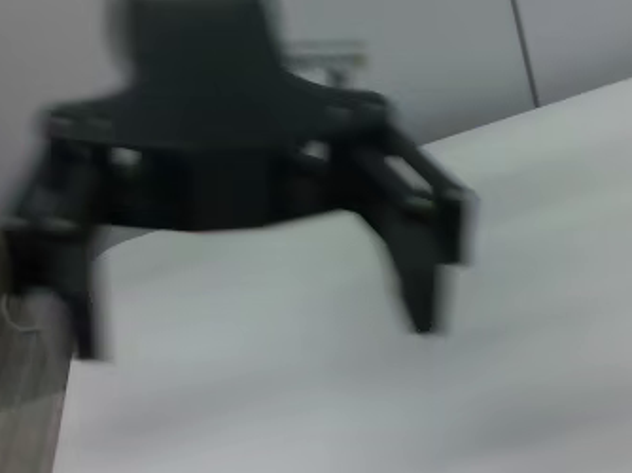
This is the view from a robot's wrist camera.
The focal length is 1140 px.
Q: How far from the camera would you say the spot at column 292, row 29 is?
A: about 781 mm
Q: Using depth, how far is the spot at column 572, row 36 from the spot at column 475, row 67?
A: about 70 mm
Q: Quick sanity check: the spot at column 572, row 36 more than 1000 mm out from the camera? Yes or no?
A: no
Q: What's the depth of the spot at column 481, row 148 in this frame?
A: about 746 mm
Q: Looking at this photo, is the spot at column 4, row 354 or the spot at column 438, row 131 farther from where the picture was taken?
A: the spot at column 4, row 354
